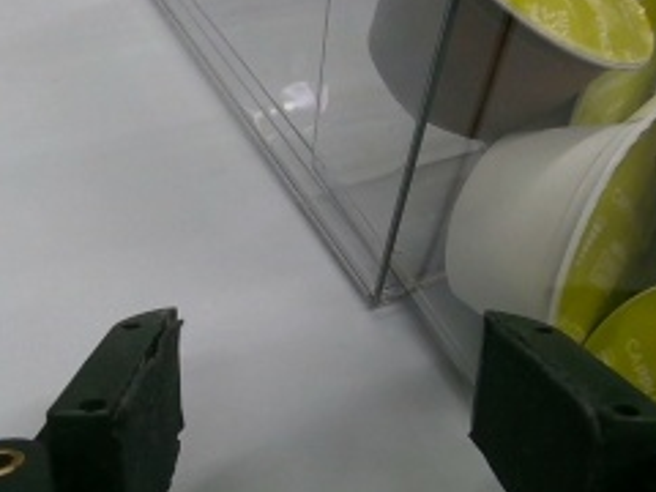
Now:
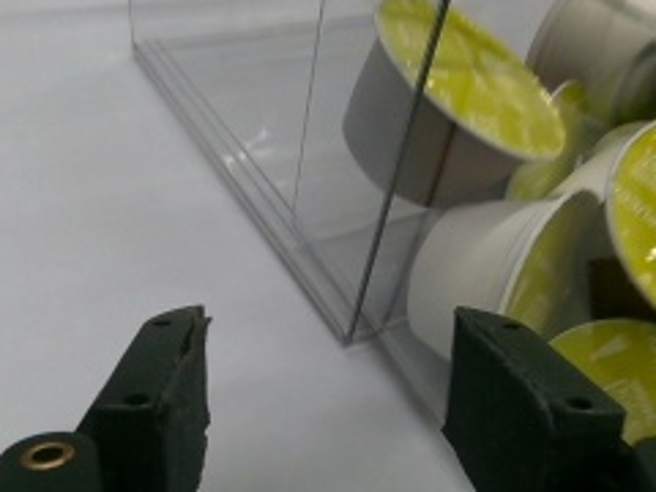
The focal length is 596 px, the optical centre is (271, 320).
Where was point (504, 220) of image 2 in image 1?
[570, 149]
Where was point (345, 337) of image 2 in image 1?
[372, 297]
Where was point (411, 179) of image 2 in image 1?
[450, 101]
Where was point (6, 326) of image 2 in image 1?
out of view
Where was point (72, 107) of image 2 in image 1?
[72, 43]
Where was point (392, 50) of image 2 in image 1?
out of view
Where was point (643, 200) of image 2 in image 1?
out of view
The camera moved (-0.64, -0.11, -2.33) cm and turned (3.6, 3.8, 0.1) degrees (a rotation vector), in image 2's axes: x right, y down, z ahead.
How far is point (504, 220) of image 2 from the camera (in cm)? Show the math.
Same point in image 1: (570, 149)
Lens distortion: small
Corrected for the turn = (570, 149) rotated by (-3.6, -3.8, -0.1) degrees = (518, 193)
Shift in y = 193 - 220 = -27 px
Pixels from centre = 193 - 320 = -127 px
Depth = (focal length * move down - pixels from centre * move ahead) / shift = (596 * (-0.11) - (-127) * (-2.33)) / (-27) = (-65.56 - 295.91) / (-27) = -361.47 / (-27) = 13.4 cm
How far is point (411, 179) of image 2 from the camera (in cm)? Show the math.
Same point in image 1: (450, 101)
Lens distortion: small
Corrected for the turn = (450, 101) rotated by (-3.6, -3.8, -0.1) degrees = (404, 146)
Shift in y = 146 - 179 = -33 px
Pixels from centre = 146 - 320 = -174 px
Depth = (focal length * move down - pixels from centre * move ahead) / shift = (596 * (-0.11) - (-174) * (-2.33)) / (-33) = (-65.56 - 405.42) / (-33) = -470.98 / (-33) = 14.3 cm
